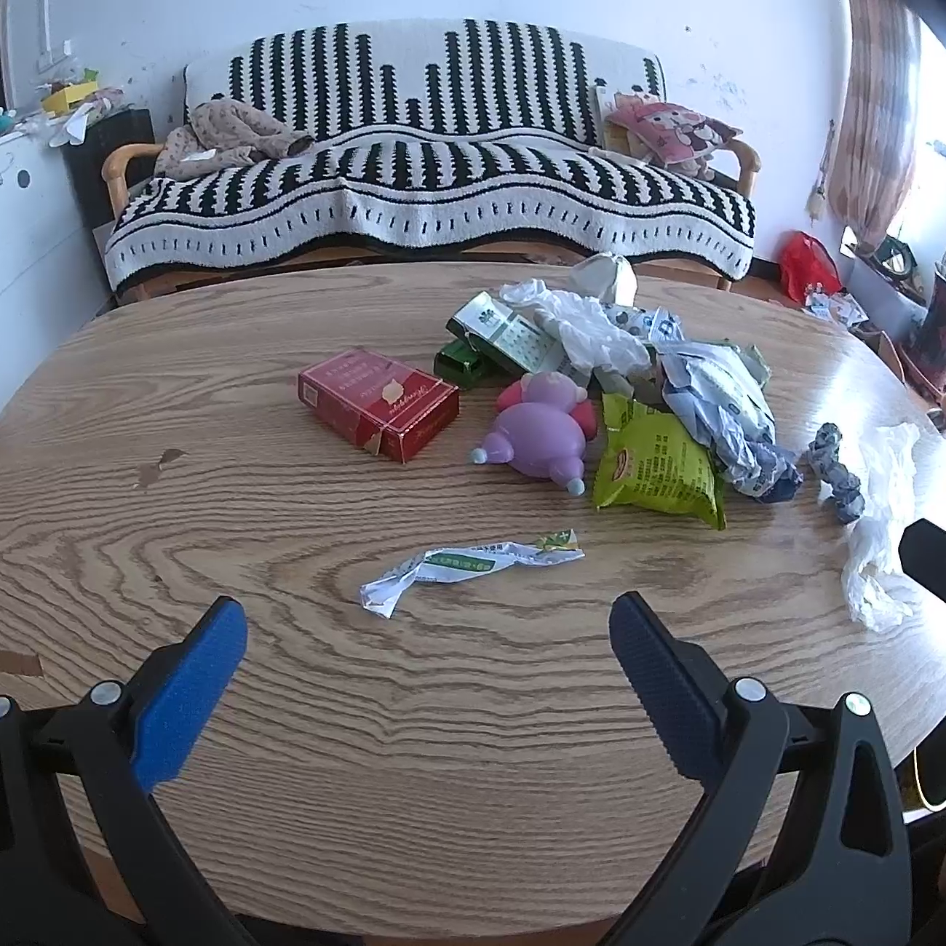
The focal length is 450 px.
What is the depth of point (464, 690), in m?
0.179
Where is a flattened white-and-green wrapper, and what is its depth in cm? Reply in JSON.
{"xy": [471, 566], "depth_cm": 20.7}
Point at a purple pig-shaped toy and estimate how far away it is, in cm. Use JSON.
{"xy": [542, 434], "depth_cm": 23.4}
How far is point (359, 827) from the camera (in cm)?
13.8
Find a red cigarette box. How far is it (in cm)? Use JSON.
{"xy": [378, 404], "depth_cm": 26.4}
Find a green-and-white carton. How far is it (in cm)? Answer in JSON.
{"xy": [495, 339], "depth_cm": 28.2}
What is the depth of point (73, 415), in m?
0.313
